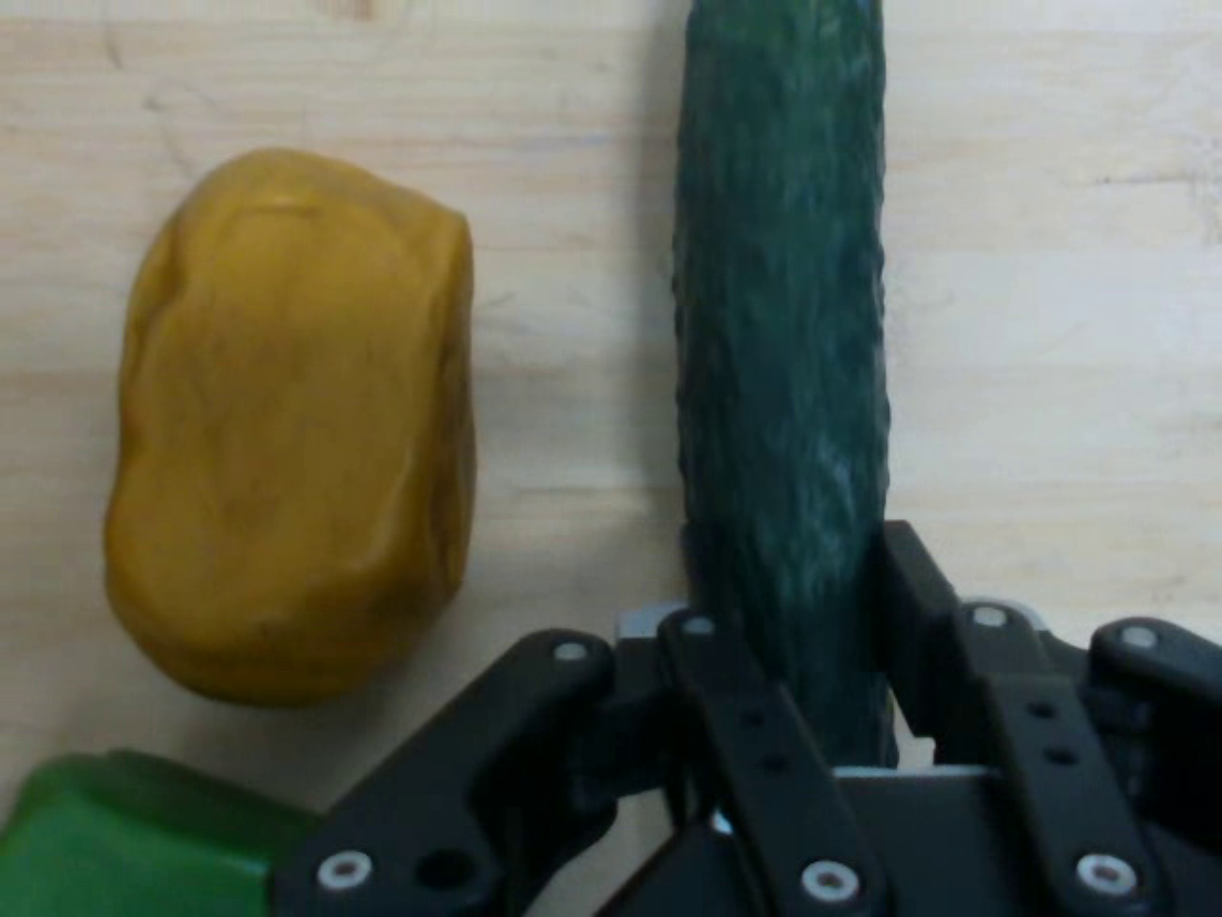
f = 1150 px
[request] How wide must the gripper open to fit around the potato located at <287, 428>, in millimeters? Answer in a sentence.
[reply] The potato located at <287, 428> is approximately 59 millimeters in width.
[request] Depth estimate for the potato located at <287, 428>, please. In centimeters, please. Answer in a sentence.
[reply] Looking through the camera, the potato located at <287, 428> is about 18.0 centimeters away.
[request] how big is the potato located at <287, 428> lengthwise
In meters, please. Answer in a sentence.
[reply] The estimate for the length of the potato located at <287, 428> is 0.092 meters.
